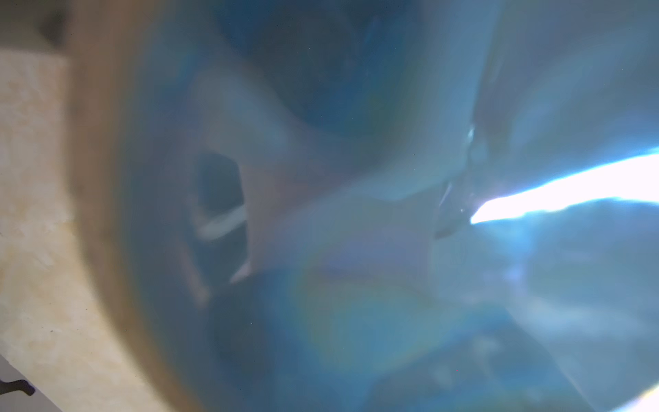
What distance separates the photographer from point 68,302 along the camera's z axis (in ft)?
0.695

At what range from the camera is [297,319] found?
0.126 meters

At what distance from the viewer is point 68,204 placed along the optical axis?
0.174m

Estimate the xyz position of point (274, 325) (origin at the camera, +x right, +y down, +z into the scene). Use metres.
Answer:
(-0.033, 0.068, 0.129)

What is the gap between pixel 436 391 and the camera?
126 mm

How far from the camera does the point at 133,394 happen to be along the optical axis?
25.2 cm

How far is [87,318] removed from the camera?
0.216 meters

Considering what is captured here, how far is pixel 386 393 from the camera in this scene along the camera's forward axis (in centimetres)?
13.1

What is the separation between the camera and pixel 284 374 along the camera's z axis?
0.269 ft

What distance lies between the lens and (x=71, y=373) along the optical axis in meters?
0.251
